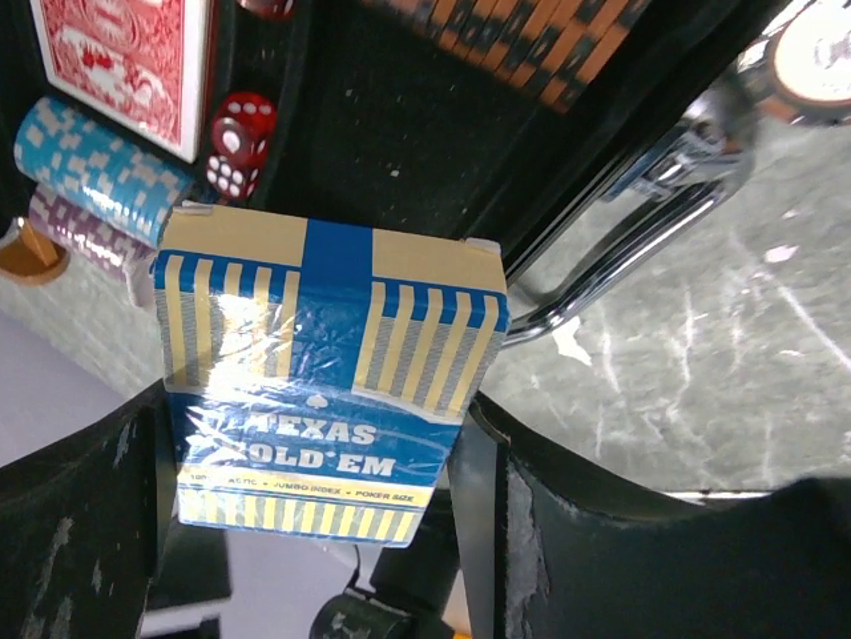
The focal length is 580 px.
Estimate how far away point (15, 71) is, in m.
0.212
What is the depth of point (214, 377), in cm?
11.6
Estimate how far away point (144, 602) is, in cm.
10.7
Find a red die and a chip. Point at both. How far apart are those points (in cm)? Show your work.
Red die: pixel (245, 116), depth ≈ 19.3 cm
Chip: pixel (817, 67), depth ≈ 12.7 cm
Offset in the image plane ≈ 13.9 cm
Depth offset = 19.3 - 12.7 = 6.6 cm
Straight-line distance = sqrt(offset in the image plane^2 + depth offset^2) = sqrt(13.9^2 + 6.6^2) = 15.4 cm
